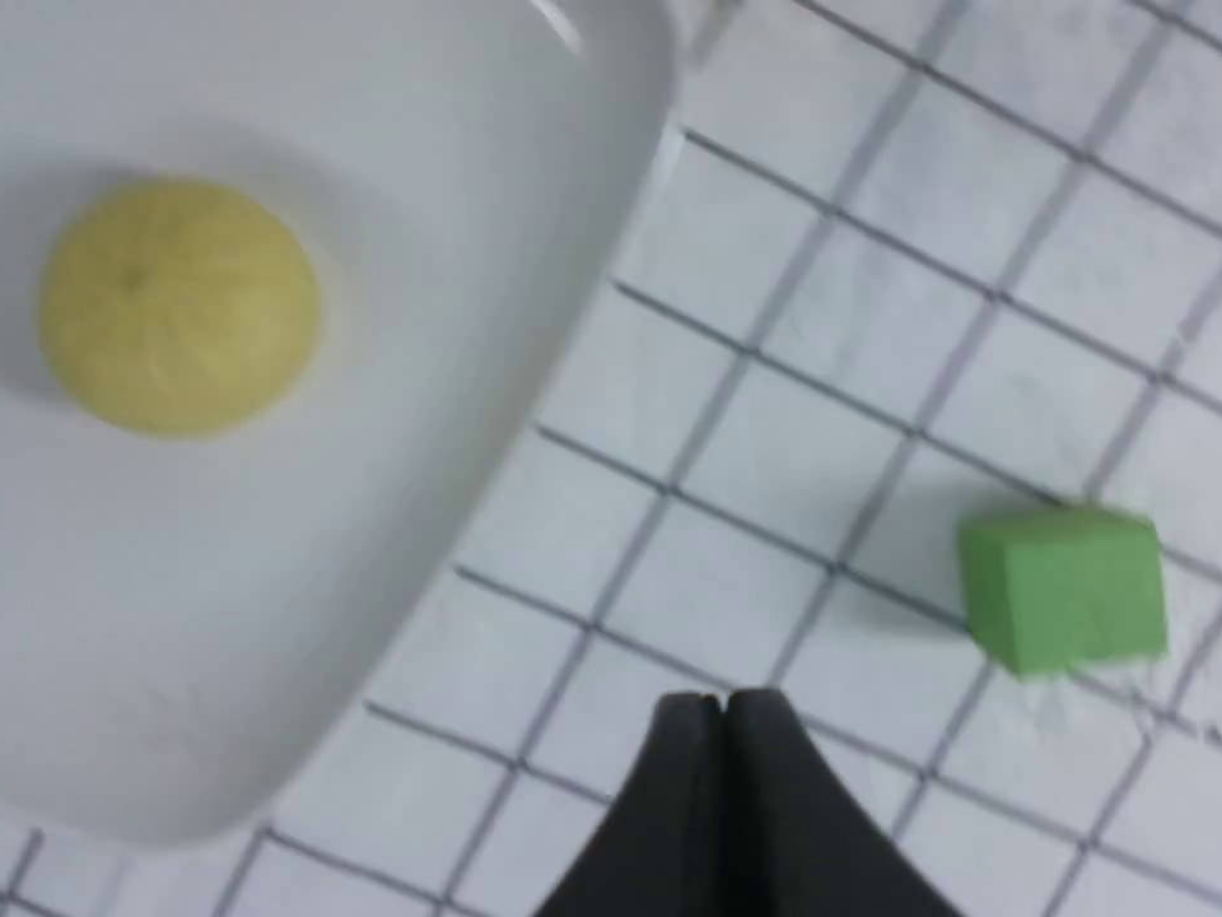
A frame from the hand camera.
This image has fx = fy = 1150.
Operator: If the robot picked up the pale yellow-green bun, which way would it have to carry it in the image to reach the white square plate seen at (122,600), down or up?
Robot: down
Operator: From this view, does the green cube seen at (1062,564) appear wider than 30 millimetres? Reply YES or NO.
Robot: YES
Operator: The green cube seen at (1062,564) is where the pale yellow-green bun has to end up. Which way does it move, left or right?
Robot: right
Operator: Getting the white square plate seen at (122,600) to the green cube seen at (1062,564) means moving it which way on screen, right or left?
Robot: right
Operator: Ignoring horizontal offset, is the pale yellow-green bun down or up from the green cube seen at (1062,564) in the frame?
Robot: up
